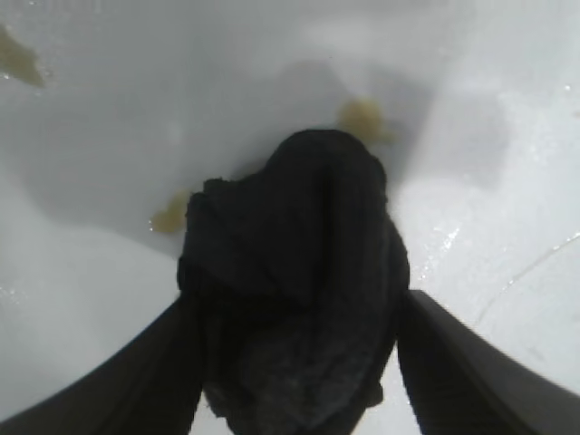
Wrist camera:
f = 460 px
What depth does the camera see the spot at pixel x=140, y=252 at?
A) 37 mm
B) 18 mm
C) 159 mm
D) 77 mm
C) 159 mm

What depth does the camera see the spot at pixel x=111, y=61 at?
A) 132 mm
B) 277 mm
A) 132 mm

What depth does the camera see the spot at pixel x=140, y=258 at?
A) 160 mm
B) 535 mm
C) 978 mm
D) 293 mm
A) 160 mm

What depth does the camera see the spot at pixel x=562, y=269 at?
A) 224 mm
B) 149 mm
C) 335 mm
B) 149 mm

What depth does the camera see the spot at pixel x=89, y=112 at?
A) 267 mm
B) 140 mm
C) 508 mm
B) 140 mm

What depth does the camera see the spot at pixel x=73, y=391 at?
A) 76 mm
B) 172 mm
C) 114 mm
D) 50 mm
A) 76 mm

